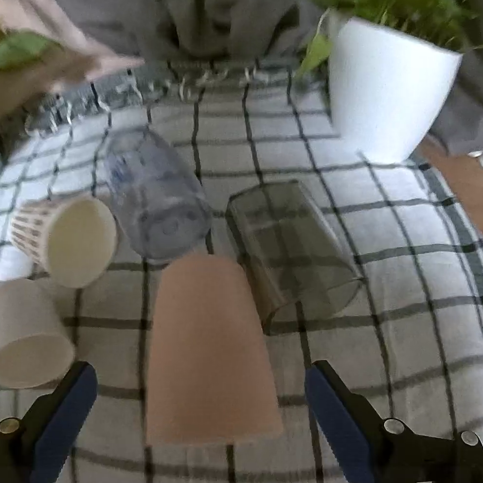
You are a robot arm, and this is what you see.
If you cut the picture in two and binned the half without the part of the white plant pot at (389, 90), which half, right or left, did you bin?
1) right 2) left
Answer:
2) left
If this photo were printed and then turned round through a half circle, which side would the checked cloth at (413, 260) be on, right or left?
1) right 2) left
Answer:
2) left
